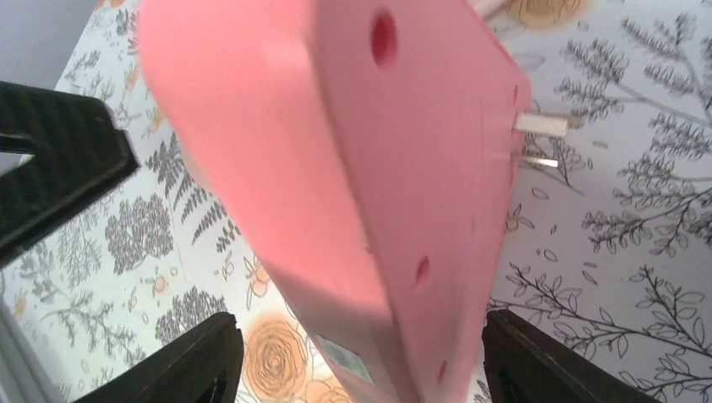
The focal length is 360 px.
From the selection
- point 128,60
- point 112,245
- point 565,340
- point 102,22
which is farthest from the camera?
point 102,22

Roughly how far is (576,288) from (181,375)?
0.125 m

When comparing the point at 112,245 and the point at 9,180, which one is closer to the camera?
the point at 9,180

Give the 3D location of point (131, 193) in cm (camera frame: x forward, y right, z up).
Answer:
(25.6, -15.8, 0.5)

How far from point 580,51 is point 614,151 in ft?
0.143

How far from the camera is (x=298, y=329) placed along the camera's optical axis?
0.566 ft

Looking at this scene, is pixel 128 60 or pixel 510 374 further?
pixel 128 60

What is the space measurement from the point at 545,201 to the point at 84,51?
1.330 ft

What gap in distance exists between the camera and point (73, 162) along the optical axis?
7.8cm

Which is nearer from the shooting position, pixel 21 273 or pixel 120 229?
pixel 120 229

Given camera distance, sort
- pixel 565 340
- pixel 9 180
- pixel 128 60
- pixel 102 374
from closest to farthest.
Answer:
pixel 9 180
pixel 565 340
pixel 102 374
pixel 128 60

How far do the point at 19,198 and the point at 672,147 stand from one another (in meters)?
0.183

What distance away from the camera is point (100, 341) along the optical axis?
0.775 ft

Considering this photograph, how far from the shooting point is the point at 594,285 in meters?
0.124

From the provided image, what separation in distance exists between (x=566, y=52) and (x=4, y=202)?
18.1cm

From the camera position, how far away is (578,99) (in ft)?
0.458

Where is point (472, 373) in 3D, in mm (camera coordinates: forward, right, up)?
(134, 43, -64)

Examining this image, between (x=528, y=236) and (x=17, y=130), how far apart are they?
0.493 feet

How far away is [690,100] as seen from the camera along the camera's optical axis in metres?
0.124

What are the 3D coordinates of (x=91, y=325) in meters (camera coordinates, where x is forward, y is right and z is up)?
(0.244, -0.179, -0.084)

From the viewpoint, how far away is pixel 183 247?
0.220 metres

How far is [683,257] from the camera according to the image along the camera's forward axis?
0.115 m

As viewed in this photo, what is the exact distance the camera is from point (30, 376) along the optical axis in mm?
263
